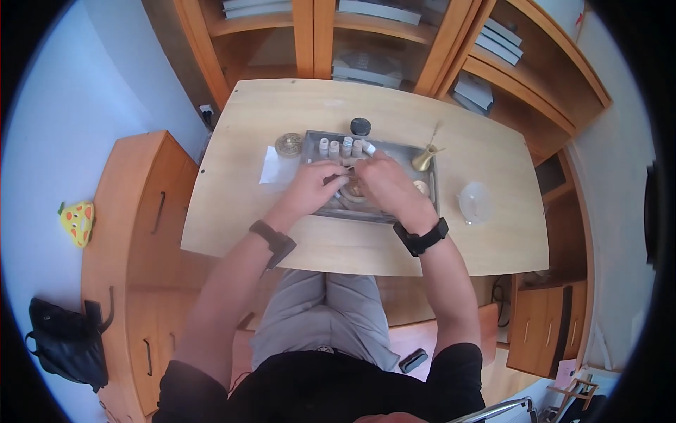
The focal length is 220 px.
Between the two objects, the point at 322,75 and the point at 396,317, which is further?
the point at 396,317

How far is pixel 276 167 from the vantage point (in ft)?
1.534

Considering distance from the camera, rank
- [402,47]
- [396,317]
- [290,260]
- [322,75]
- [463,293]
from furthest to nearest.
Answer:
[396,317], [402,47], [322,75], [290,260], [463,293]

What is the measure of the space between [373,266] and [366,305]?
0.199 meters

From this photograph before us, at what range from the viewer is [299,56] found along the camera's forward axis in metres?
0.507

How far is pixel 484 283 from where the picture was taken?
1.094 meters

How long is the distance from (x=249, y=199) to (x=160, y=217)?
52.0 cm

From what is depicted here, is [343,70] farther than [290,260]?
Yes

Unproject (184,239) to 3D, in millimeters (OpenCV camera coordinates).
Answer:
(-333, 56, 410)

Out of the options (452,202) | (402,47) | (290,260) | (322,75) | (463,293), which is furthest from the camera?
(402,47)

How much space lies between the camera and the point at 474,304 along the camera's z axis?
0.887 feet

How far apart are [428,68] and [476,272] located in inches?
22.19

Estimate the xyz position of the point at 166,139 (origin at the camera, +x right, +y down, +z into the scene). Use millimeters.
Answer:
(-629, -287, 614)

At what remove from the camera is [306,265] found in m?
0.420

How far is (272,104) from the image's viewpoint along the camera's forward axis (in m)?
0.524

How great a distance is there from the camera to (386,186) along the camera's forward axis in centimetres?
31.9

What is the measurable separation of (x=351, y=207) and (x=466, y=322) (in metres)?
0.317

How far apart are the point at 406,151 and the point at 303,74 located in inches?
15.69

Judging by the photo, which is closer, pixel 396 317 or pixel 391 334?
pixel 391 334

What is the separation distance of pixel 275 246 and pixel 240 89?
19.92 inches

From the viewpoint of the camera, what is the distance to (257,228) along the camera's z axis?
1.143 feet

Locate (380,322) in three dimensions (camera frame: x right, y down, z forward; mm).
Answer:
(136, 298, 533)

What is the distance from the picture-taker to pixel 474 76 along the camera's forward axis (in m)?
0.567
